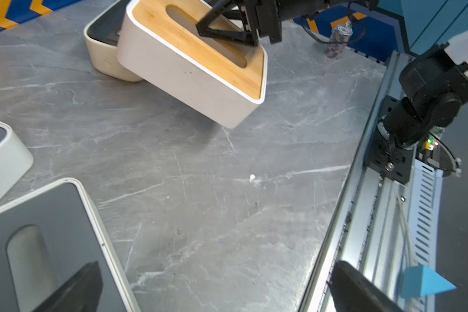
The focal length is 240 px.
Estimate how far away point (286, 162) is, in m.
0.385
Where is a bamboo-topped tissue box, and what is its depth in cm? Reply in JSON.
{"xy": [210, 72], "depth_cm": 26.2}
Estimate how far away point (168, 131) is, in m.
0.394
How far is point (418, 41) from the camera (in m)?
0.589
